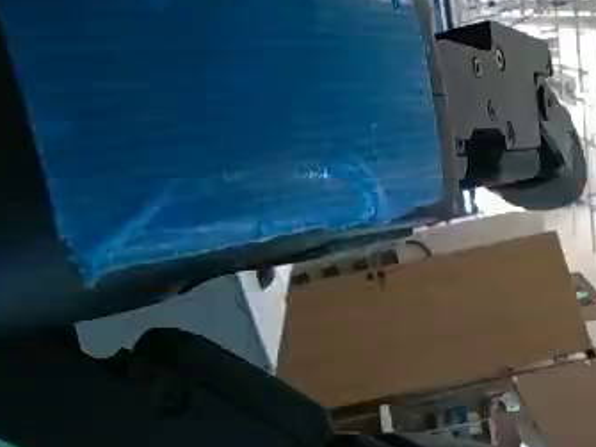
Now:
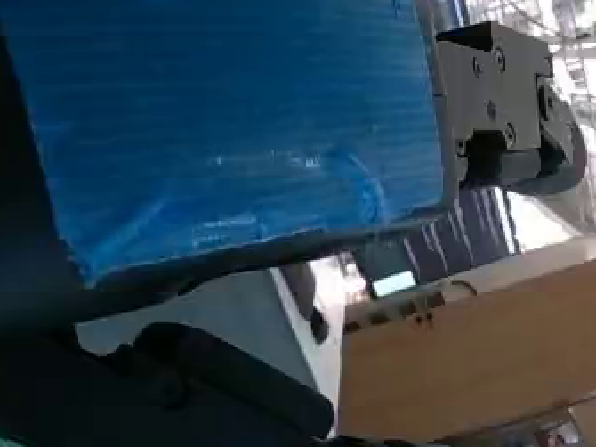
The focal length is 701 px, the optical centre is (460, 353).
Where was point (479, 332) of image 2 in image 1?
[430, 294]
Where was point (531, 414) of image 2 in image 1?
[476, 380]
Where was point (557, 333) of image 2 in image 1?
[508, 302]
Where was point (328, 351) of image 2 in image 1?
[272, 298]
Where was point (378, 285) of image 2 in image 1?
hidden
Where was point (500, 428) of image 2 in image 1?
[445, 391]
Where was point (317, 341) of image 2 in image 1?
[261, 284]
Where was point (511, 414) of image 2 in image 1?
[455, 378]
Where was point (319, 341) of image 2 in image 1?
[263, 284]
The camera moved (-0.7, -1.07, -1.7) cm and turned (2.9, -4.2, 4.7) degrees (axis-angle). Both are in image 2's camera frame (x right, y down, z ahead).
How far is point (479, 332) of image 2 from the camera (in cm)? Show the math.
Match in image 1: (430, 294)
Lens distortion: small
With the camera's turn undone = (430, 294) rotated by (-2.9, 4.2, -4.7) degrees = (478, 330)
Disparity in y = 330 - 332 = -2 px, too small to triangulate
Depth by eye ≈ 441.9 cm
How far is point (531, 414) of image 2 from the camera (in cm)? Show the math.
Match in image 1: (476, 380)
Lens distortion: small
With the camera's turn undone = (476, 380) rotated by (-2.9, 4.2, -4.7) degrees = (531, 412)
Disparity in y = 412 - 414 = -2 px, too small to triangulate
Depth by eye ≈ 370.7 cm
